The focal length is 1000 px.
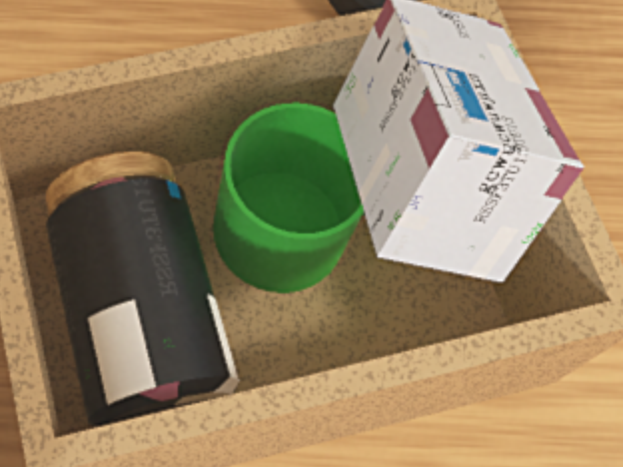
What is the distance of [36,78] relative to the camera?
50.6 centimetres

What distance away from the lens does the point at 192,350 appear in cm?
50.6

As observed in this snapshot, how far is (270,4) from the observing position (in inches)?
27.18

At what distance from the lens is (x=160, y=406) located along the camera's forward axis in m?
0.506

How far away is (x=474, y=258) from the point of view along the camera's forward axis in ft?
1.600

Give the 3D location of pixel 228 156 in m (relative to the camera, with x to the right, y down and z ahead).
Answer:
(-0.045, -0.042, 0.539)

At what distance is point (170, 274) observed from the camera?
20.40 inches

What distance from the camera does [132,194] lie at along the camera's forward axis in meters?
0.528

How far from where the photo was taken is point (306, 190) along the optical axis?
2.075 ft

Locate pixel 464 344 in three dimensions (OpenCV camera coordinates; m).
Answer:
(0.070, 0.051, 0.490)

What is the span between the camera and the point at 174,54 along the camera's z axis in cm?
52.5
